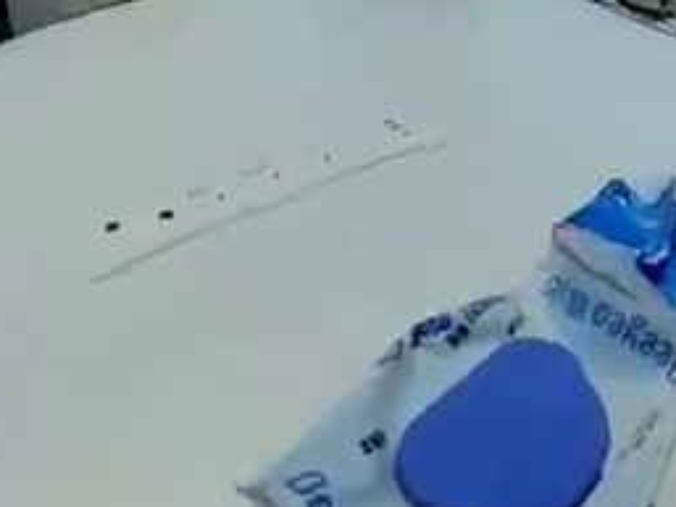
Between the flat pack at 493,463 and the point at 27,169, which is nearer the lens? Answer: the flat pack at 493,463
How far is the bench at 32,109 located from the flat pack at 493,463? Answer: about 48.6 centimeters
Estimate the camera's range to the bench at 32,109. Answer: about 46.1 centimeters
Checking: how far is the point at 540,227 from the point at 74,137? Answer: about 35.1 centimeters
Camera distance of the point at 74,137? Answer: about 40.8 centimeters
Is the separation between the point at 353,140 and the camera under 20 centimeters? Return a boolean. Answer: false
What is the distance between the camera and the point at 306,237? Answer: about 31.6 centimeters
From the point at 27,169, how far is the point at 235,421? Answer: about 28.2 centimeters
